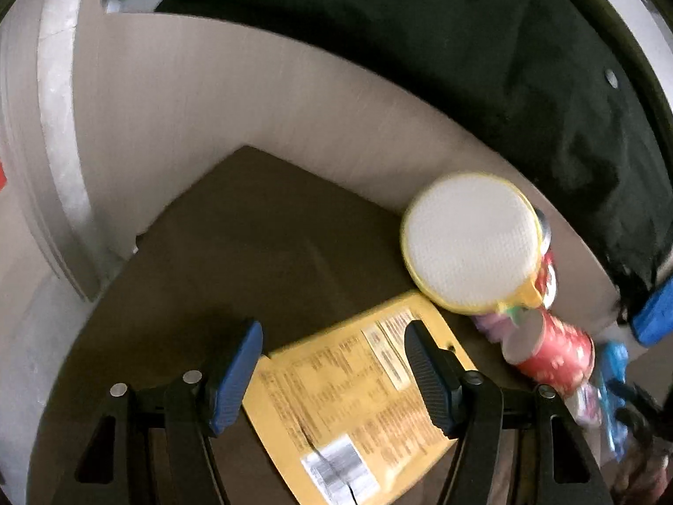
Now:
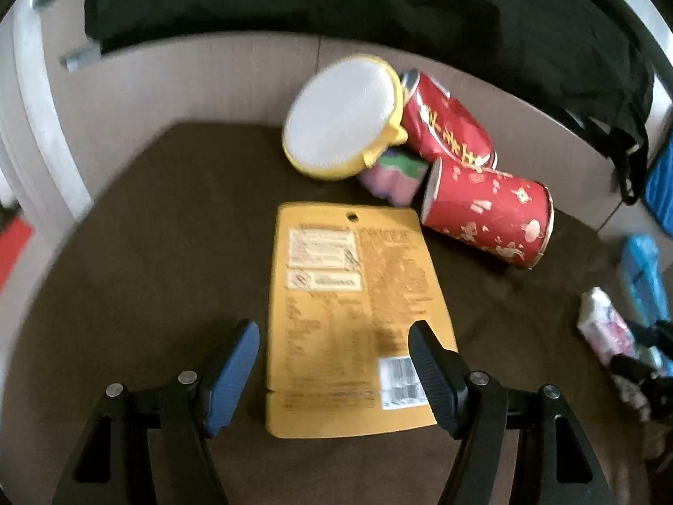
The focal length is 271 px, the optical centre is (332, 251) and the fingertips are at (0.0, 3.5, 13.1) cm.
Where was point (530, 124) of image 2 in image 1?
[583, 262]
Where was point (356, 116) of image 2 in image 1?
[499, 258]
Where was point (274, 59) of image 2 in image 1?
[411, 132]
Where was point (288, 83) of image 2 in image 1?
[412, 163]
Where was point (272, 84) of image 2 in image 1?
[393, 156]
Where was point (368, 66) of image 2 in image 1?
[519, 204]
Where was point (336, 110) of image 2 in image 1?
[481, 241]
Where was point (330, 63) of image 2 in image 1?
[470, 169]
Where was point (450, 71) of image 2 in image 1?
[552, 211]
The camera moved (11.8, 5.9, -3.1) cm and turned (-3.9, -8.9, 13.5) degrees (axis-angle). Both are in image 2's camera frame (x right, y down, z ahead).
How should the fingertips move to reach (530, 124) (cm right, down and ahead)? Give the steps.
In image 1: (583, 262)
Lens distortion: too large to triangulate
Depth by eye ~ 19.7 cm
Right of the camera ~ 20.2 cm
Down from the camera ~ -13.0 cm
Offset = (right, down, depth) - fingertips = (20.2, -13.0, 19.7) - (0.0, 3.5, 13.1) = (20.2, -16.5, 6.6) cm
Is that point where the fingertips would close? no
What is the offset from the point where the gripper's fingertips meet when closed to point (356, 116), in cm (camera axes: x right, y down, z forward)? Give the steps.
In image 1: (499, 258)
Lens distortion: too large to triangulate
Depth by eye ~ 16.9 cm
Right of the camera ~ 1.6 cm
Down from the camera ~ -9.2 cm
Offset = (right, down, depth) - fingertips = (1.6, -9.2, 16.9) - (0.0, 3.5, 13.1) = (1.6, -12.7, 3.8) cm
Is that point where the fingertips would close? no
